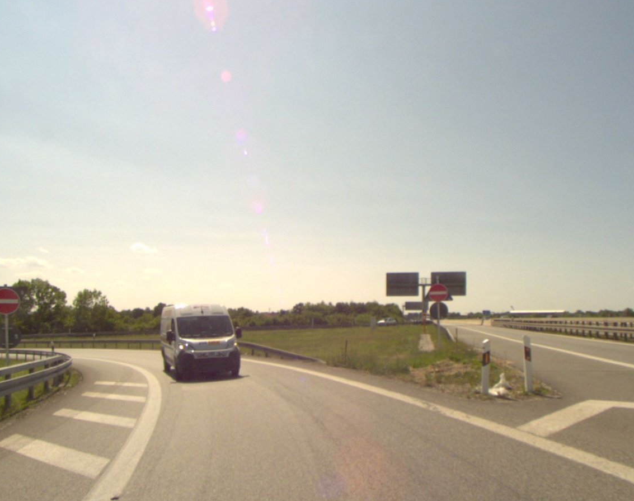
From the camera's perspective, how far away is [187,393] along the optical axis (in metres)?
12.9

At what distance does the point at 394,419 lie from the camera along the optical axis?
8136 mm

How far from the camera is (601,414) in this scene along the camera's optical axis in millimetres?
7818

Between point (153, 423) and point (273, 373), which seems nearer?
point (153, 423)

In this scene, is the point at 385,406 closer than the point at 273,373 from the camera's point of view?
Yes

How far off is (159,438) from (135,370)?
14955mm

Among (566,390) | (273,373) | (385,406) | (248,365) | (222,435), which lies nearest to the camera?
(222,435)

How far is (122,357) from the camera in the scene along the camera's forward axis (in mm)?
31076

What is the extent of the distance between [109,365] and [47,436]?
1886 cm

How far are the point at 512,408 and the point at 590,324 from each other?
1081 inches

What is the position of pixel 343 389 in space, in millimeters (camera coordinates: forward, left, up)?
(11966, -605, -3365)

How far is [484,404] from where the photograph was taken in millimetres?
8984

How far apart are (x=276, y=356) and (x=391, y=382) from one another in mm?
13008

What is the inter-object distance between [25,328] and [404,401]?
77.5 m

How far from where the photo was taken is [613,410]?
810 centimetres

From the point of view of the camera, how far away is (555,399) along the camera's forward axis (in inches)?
371

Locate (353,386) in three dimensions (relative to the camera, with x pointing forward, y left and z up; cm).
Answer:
(1244, -88, -341)

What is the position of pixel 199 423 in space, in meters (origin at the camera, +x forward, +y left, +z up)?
(8.59, 2.11, -3.06)

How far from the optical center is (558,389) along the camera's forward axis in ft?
33.4

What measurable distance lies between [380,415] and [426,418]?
2.88 feet

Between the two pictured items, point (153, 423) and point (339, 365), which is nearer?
point (153, 423)

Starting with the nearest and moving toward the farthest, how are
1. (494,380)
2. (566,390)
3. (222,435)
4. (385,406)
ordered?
(222,435) → (385,406) → (566,390) → (494,380)

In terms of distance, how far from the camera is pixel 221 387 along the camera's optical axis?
45.0 ft
